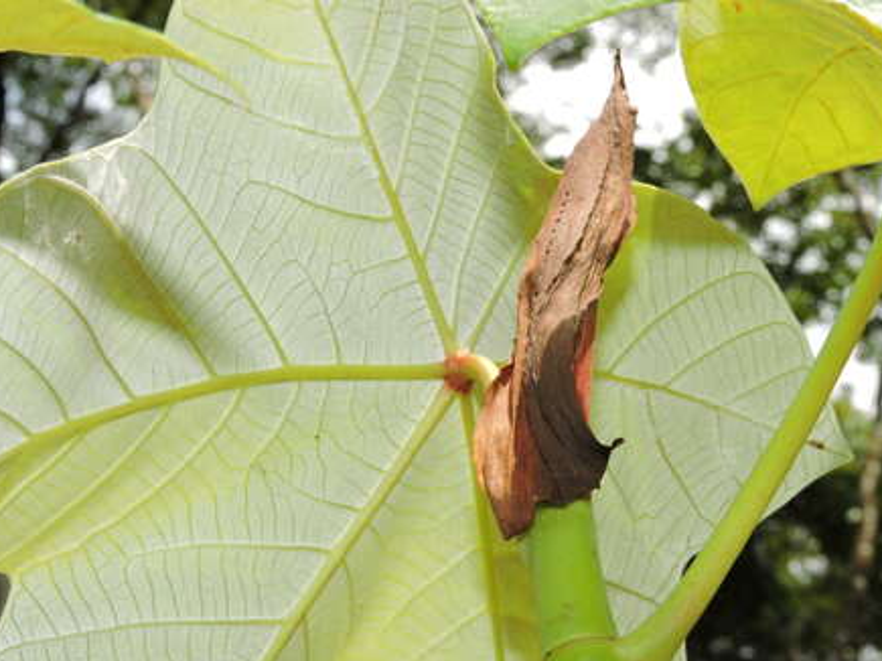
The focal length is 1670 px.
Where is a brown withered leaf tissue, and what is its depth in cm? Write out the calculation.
Location: (560, 333)
Opposite edges: (511, 536), (617, 57)
Span in pixels = √((617 − 511)² + (536 − 57)²) = 491 px
True span ≈ 10.0 cm
Depth = focal length × true span / span in pixels = 1670 × 10.0 / 491 = 34.0 cm
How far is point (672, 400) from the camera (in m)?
0.44
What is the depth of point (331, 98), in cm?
39.5
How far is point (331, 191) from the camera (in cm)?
39.9
